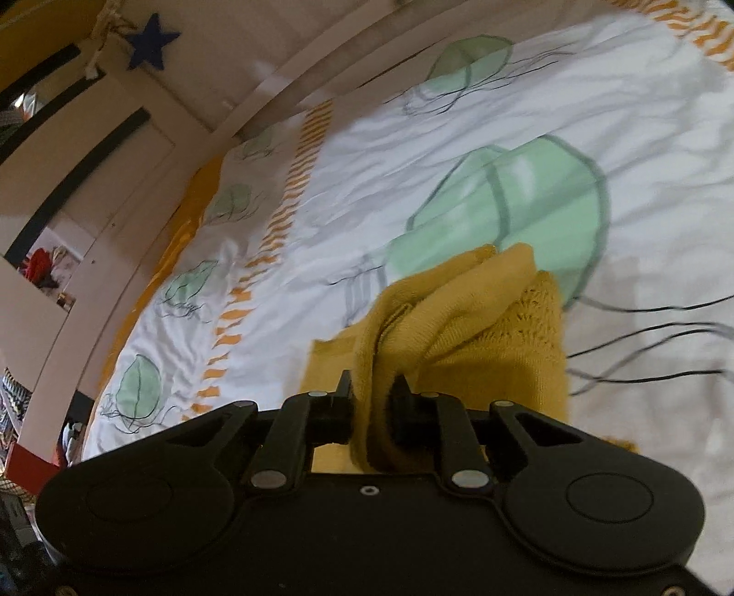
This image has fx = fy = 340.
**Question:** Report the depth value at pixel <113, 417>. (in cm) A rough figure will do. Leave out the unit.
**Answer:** 48

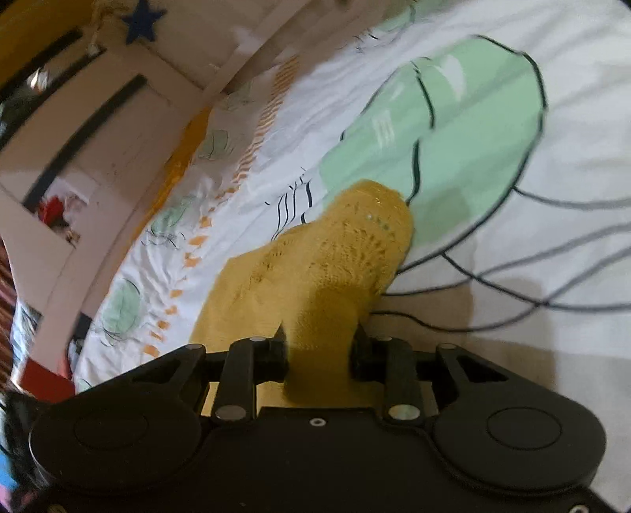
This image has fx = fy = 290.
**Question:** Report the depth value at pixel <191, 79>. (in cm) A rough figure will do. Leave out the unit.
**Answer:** 104

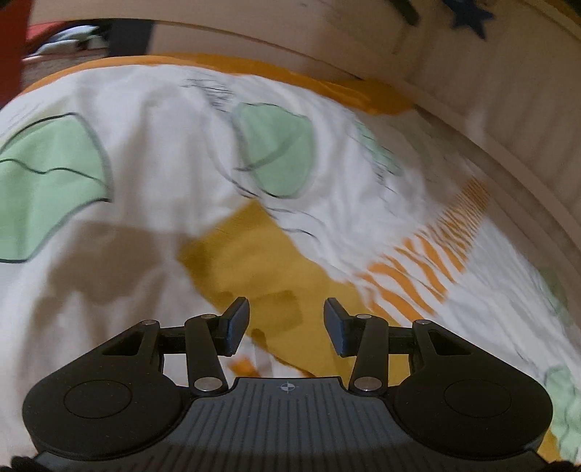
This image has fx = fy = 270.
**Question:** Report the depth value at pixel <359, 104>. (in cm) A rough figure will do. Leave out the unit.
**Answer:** 59

